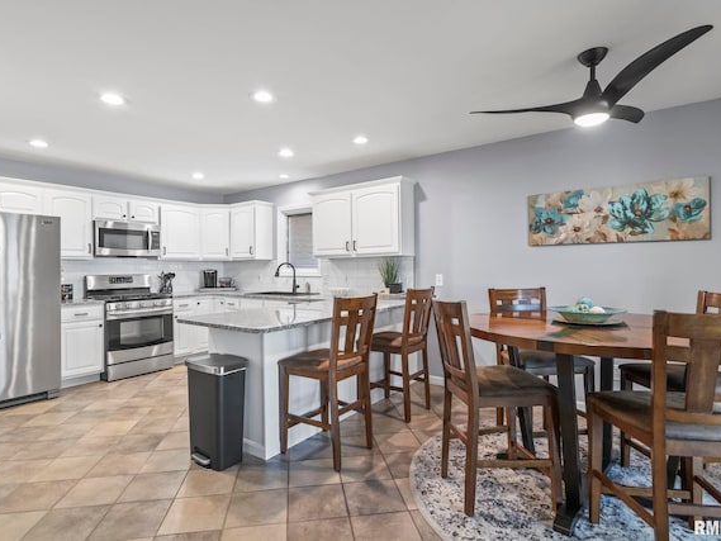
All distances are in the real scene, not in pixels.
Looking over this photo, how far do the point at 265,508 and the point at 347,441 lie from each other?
0.87 meters

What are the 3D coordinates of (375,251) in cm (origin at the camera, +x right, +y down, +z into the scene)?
(16, -21, 433)

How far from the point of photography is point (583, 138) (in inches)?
139

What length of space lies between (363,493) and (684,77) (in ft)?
10.8

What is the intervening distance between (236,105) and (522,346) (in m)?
2.60

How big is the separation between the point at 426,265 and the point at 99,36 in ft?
10.9

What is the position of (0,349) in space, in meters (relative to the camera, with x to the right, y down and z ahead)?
(-3.17, 0.69, 3.43)

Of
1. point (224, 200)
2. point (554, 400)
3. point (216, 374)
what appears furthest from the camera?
point (224, 200)

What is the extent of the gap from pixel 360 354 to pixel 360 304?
379mm

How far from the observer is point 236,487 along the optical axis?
2202 mm

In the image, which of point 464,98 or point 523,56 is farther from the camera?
point 464,98

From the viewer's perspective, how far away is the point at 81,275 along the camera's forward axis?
186 inches

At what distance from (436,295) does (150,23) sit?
11.1 feet

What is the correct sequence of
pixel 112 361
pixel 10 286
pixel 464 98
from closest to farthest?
pixel 464 98 → pixel 10 286 → pixel 112 361

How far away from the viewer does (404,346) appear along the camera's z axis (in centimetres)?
317

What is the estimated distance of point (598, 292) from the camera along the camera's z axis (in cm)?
348

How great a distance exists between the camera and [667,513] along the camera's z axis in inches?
59.0

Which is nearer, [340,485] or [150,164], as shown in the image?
[340,485]

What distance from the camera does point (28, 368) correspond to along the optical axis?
3.58 metres

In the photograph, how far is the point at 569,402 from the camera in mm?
1871

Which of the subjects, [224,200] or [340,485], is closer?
[340,485]

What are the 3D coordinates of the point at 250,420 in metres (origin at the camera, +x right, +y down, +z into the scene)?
(-0.72, 0.98, 2.59)

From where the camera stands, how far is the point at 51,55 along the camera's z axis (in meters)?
2.24
